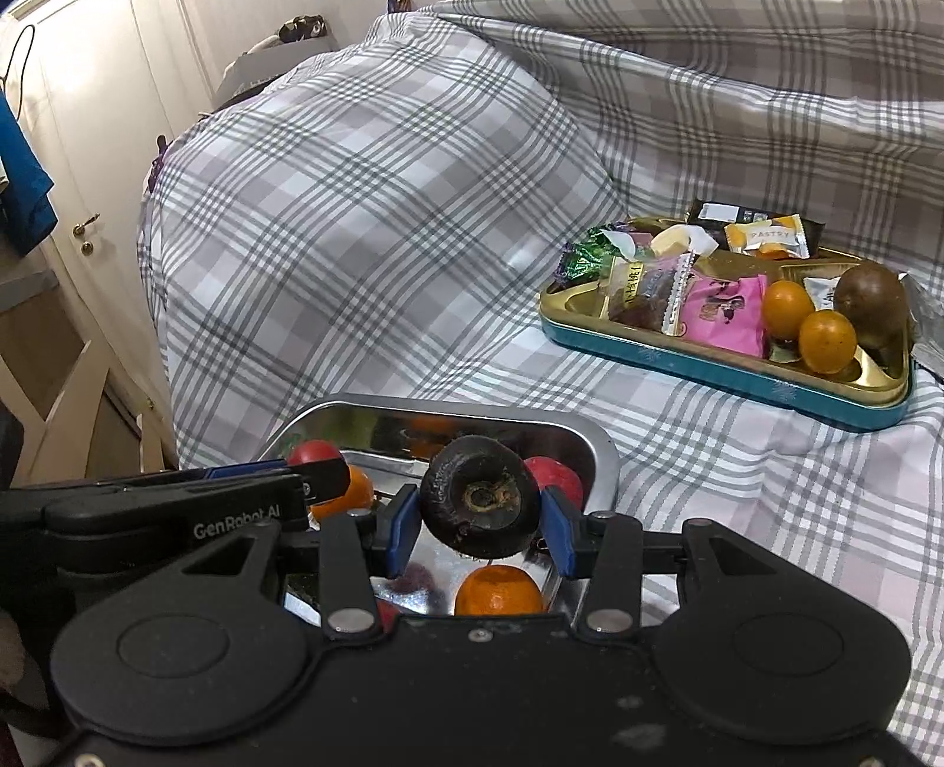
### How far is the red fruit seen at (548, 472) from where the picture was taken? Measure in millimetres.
It's 210 mm away.

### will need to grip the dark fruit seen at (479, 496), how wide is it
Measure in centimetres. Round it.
Probably around 4 cm.

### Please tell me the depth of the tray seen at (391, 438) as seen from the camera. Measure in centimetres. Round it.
Depth: 30 cm.

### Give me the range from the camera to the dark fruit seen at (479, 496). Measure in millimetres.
136 mm, roughly.

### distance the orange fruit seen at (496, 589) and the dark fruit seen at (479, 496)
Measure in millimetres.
My estimate is 58 mm.

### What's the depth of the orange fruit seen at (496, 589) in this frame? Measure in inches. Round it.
Approximately 7 in.

